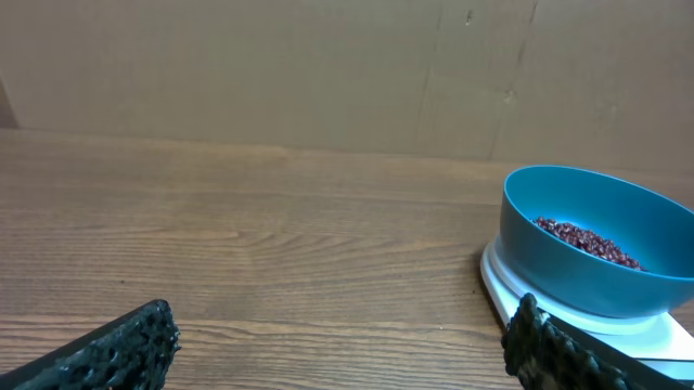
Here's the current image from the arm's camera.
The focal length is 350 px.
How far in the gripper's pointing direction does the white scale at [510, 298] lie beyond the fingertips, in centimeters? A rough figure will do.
17 centimeters.
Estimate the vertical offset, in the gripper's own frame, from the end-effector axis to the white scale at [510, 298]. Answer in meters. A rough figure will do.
Down by 0.14 meters.
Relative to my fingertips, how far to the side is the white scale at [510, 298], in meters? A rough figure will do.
Right by 0.14 meters.
